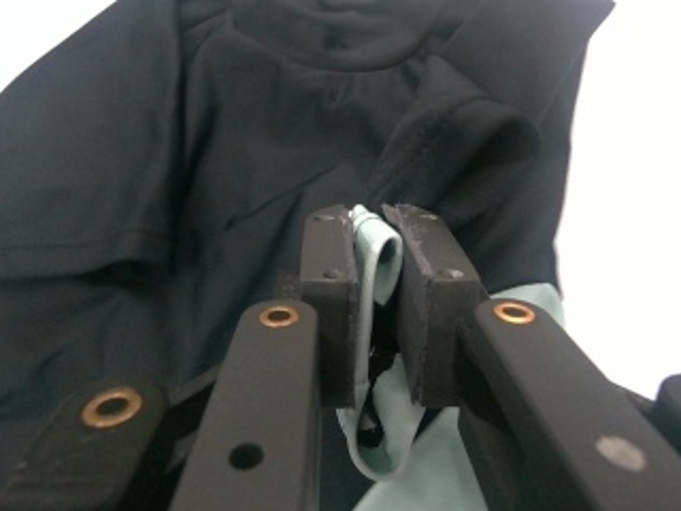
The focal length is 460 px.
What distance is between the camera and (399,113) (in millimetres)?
187

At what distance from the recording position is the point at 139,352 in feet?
0.554

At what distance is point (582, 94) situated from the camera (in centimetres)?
18.3

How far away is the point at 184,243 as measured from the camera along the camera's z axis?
18.6 centimetres

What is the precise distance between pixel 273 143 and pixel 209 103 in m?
0.036

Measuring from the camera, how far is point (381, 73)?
0.658ft

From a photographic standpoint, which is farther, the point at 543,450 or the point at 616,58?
the point at 616,58

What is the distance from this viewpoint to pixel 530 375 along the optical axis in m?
0.060

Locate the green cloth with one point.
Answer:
(375, 265)

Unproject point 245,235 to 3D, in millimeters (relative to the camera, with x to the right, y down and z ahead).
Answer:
(-37, -8, 181)

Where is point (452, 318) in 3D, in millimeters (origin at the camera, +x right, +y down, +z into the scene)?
(20, 11, 81)

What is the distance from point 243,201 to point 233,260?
0.028 meters

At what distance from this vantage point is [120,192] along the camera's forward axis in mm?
176

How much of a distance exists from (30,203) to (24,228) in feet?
0.036

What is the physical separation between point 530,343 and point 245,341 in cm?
4.1

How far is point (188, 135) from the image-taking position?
19.8 centimetres

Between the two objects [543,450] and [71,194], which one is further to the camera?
[71,194]

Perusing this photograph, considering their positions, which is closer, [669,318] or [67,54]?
[669,318]
